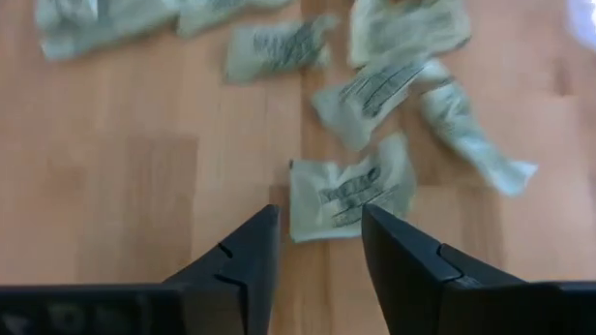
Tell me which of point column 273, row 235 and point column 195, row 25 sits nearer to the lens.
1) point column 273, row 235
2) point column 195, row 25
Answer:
1)
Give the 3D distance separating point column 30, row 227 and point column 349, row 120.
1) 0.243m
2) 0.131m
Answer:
2)
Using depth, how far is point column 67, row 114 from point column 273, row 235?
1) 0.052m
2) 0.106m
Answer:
2)
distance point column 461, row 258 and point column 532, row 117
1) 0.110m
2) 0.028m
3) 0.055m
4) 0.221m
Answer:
1)
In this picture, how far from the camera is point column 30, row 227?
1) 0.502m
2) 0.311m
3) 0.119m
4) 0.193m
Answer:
3)
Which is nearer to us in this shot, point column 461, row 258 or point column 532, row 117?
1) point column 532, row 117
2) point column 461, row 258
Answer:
2)
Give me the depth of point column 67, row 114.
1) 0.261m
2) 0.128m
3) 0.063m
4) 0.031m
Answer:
2)
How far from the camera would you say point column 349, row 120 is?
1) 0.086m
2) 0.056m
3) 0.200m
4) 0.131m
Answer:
4)
